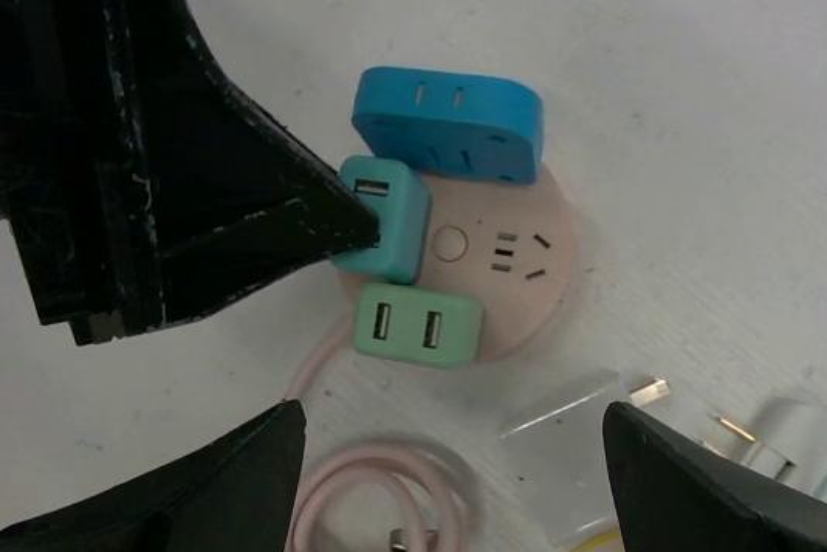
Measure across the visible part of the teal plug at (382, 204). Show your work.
Actual span ≈ 4.0 cm
Edges: (373, 276), (388, 161)
Span in pixels = √((388 - 373)² + (276 - 161)²) = 116 px
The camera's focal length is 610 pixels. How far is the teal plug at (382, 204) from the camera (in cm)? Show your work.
Depth = focal length × actual span / span in pixels = 610 × 4.0 / 116 = 21.0 cm
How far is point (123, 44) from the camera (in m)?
0.113
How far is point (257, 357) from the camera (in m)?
0.294
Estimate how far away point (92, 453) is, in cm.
30.9
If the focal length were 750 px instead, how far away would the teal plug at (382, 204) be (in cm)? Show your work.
Depth = focal length × actual span / span in pixels = 750 × 4.0 / 116 = 25.9 cm
